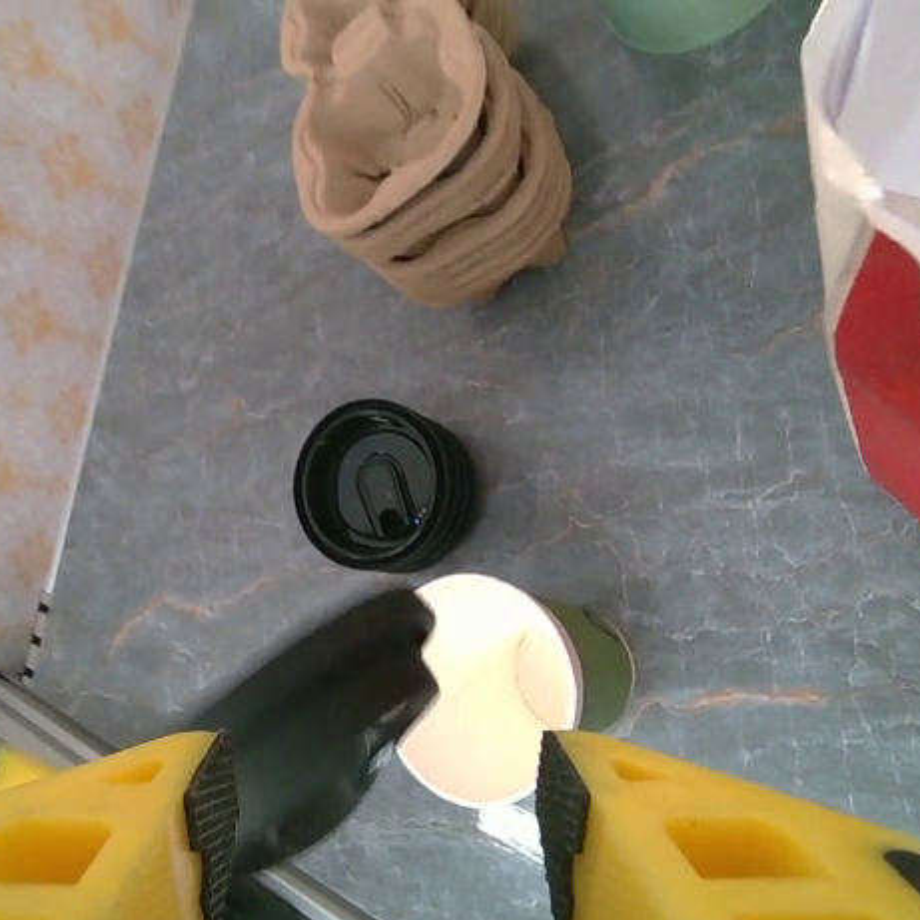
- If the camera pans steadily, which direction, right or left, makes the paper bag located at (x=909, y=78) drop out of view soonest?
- left
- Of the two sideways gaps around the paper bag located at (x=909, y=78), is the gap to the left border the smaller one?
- no
